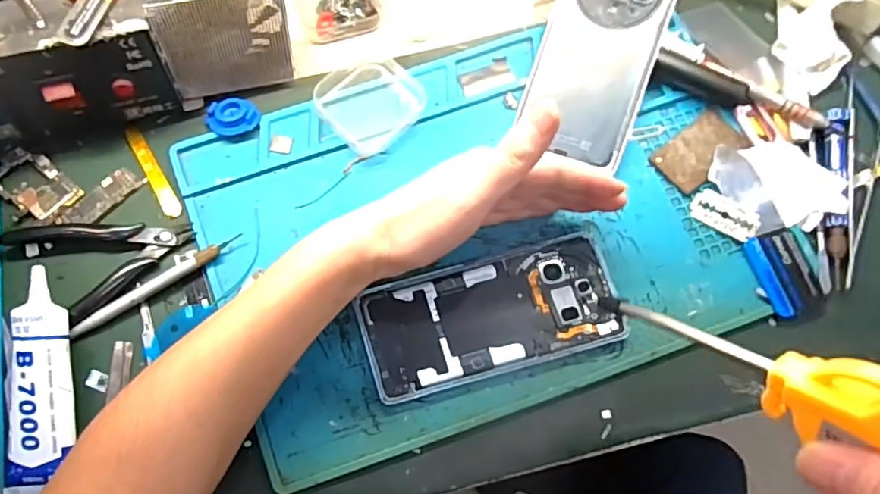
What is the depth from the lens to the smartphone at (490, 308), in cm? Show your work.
Edges: (367, 352), (609, 282)
True size across the view ≈ 16.0 cm
Size in the image = √((609 − 367)² + (352 − 282)²) = 252 px
Focal length ≈ 560 px
Depth = focal length × true size / size in the image = 560 × 16.0 / 252 = 35.6 cm
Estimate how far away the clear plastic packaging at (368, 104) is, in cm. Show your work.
Edges: (328, 74), (395, 142)
True size across the view ≈ 6.7 cm
Size in the image = √((395 − 328)² + (142 − 74)²) = 95 px
Depth = focal length × true size / size in the image = 560 × 6.7 / 95 = 39.5 cm
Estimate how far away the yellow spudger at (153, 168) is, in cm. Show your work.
Edges: (131, 128), (177, 218)
True size across the view ≈ 7.0 cm
Size in the image = √((177 − 131)² + (218 − 128)²) = 101 px
Depth = focal length × true size / size in the image = 560 × 7.0 / 101 = 38.8 cm
